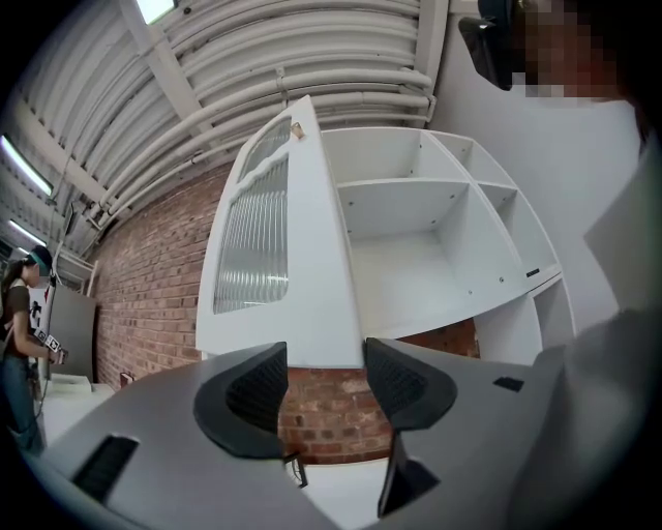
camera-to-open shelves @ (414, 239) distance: 0.534m
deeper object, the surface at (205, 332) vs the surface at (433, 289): The surface at (433, 289)
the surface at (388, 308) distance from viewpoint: 0.457m
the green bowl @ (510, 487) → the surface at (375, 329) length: Not in the image
